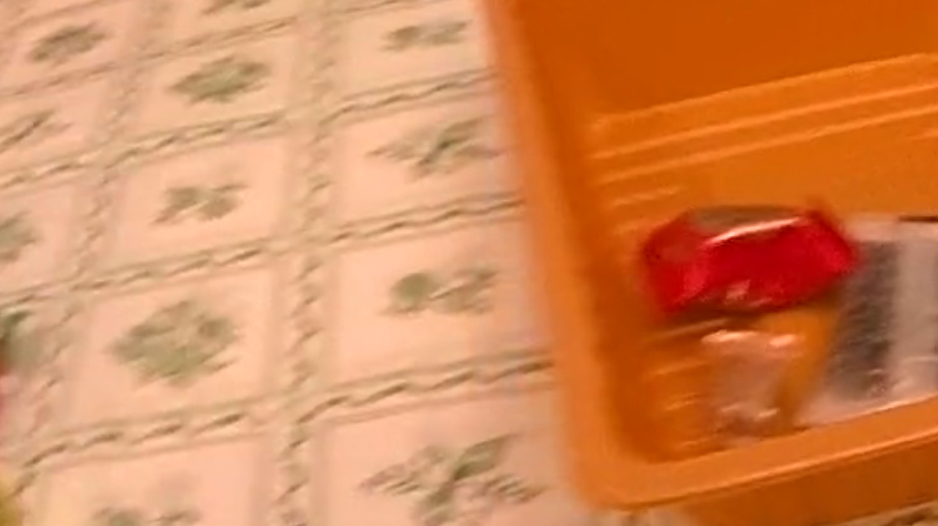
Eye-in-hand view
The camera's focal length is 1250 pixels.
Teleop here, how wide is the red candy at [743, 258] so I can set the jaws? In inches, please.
1.3 in.
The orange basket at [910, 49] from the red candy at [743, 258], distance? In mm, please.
167 mm.
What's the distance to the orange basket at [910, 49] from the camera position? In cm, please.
47.9 cm.
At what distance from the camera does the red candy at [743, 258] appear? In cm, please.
37.9 cm.
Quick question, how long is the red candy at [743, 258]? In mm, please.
69 mm.
